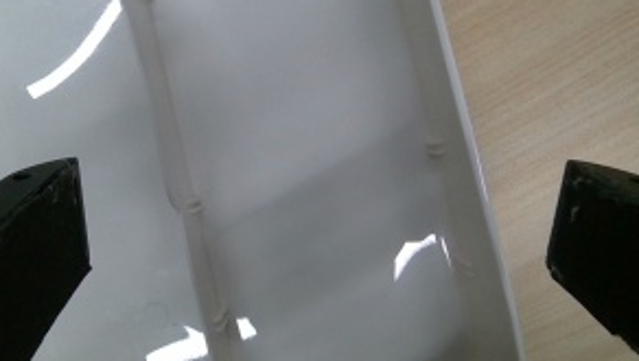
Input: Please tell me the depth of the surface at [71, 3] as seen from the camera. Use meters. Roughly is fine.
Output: It's about 0.15m away.
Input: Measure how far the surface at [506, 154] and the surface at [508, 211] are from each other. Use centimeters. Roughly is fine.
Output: Looks like 2cm.
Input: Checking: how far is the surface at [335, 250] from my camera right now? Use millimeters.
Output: It's 163mm away.
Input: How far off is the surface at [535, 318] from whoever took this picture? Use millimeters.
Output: Approximately 166mm.
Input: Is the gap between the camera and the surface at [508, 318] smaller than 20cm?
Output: yes
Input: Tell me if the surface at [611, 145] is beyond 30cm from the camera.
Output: no
